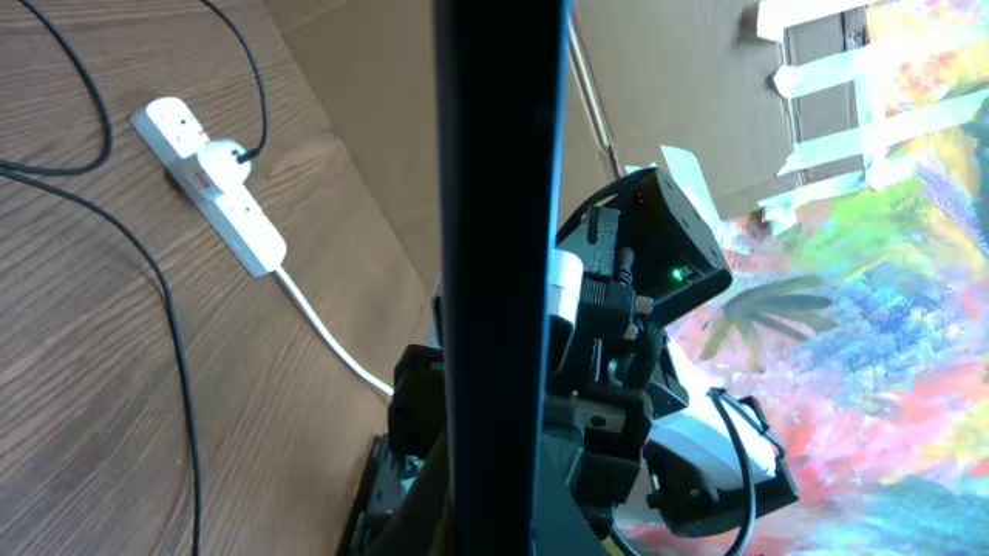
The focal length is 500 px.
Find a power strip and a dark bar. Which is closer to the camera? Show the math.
Power strip: at (201, 162), depth ≈ 49.4 cm
Dark bar: at (499, 37), depth ≈ 4.2 cm
Depths: 4.2 < 49.4
Closer: dark bar
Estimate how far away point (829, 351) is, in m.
1.10
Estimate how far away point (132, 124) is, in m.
0.49
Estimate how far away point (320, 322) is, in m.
0.66
